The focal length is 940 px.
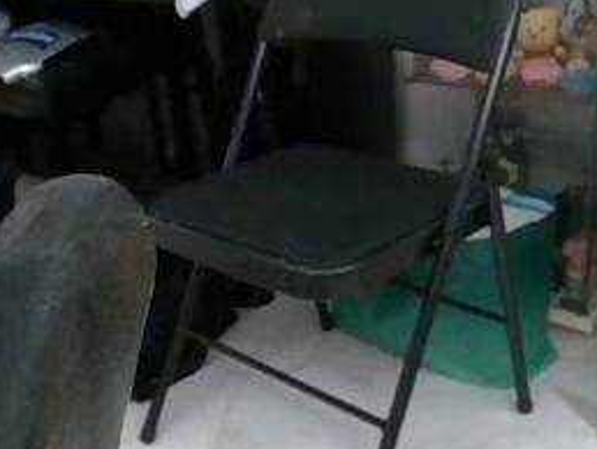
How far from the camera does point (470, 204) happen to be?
1.187 m

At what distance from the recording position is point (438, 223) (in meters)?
1.185

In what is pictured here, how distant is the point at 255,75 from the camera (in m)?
1.397

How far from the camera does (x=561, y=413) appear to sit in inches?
57.03
